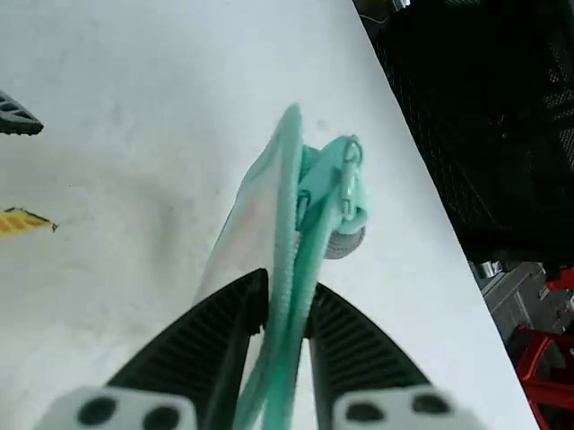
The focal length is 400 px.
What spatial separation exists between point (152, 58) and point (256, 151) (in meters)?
0.121

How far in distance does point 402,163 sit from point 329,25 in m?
0.182

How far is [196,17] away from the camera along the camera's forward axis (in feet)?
1.260

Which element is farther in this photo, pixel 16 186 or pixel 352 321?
pixel 16 186

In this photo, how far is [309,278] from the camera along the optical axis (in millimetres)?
125

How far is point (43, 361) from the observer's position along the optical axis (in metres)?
0.280

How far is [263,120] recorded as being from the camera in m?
0.405

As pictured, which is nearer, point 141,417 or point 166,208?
point 141,417

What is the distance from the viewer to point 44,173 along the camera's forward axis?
298 millimetres

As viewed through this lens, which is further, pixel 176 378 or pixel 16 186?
pixel 16 186

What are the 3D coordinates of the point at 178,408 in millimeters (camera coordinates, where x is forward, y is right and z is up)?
(75, -21, -35)

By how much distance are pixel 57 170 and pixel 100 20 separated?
13.5 cm

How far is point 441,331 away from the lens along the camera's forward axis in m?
0.497

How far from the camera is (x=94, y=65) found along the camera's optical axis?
0.329 metres

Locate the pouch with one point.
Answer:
(270, 206)

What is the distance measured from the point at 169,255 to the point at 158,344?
0.817 feet

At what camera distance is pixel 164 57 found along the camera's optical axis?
1.184 feet

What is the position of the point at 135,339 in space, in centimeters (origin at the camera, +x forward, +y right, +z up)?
(31.3, -12.3, -9.6)
